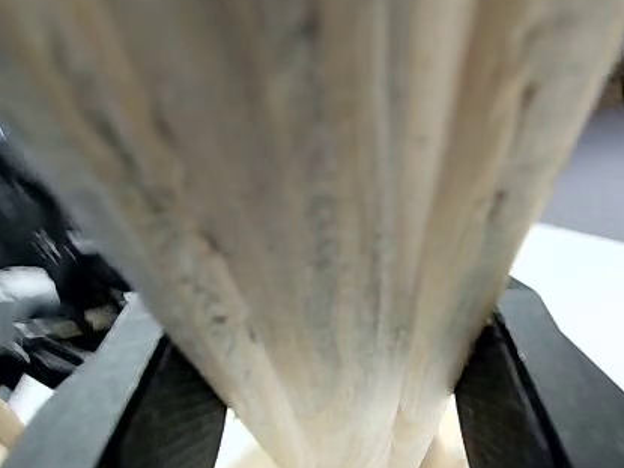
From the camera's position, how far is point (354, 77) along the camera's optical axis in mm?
37

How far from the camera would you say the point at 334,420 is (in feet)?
0.260

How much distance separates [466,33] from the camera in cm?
3.5

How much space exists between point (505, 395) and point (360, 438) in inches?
1.38

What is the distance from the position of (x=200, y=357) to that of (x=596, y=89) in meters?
0.057

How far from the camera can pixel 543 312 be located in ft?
0.223

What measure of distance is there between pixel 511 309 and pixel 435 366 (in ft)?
0.047

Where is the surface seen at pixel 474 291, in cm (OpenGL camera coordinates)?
(2.0, -0.7, -5.7)

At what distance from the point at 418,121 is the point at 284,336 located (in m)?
0.034

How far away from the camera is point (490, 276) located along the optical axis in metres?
0.055

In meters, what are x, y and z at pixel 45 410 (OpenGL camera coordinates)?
(-0.033, -0.022, -0.058)

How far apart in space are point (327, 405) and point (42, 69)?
61 mm

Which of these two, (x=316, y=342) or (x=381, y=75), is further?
(x=316, y=342)

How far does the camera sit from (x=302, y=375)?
6.8 centimetres

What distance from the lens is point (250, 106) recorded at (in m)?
0.038

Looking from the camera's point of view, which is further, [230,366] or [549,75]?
[230,366]

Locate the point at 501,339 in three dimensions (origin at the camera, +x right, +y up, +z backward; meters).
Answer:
(0.027, -0.015, -0.064)

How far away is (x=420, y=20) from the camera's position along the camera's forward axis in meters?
0.034

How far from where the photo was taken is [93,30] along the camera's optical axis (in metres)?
0.035

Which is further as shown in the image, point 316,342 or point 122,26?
point 316,342
